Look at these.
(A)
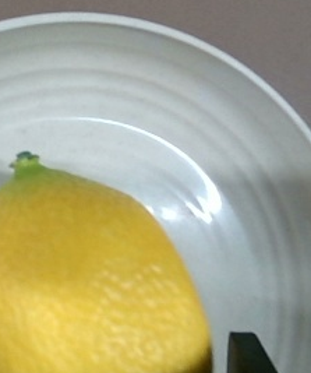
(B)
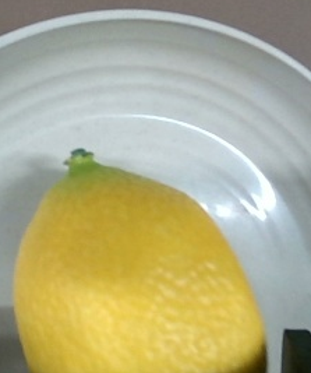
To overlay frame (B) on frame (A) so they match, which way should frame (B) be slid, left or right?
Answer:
left
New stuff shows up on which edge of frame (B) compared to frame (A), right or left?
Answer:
left
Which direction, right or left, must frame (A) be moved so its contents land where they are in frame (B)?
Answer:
right
